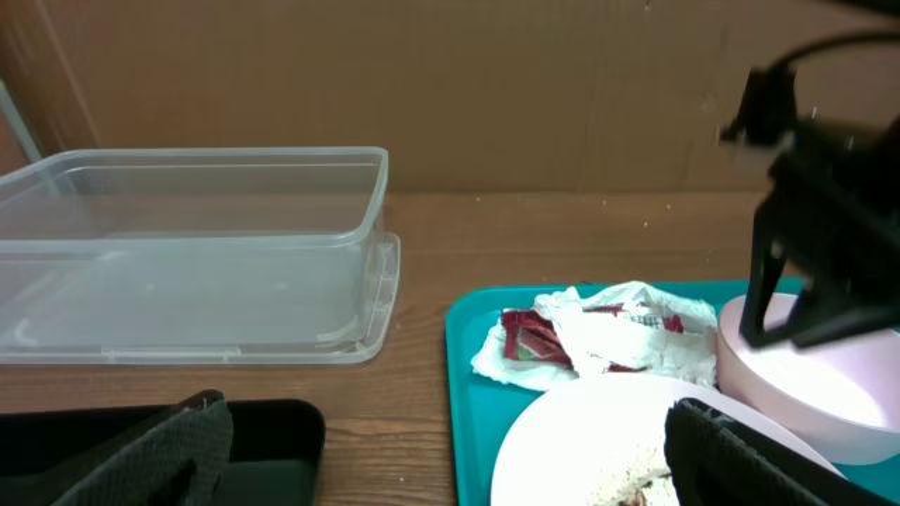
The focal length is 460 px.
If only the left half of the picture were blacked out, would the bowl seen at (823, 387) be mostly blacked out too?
No.
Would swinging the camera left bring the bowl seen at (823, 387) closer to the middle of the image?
No.
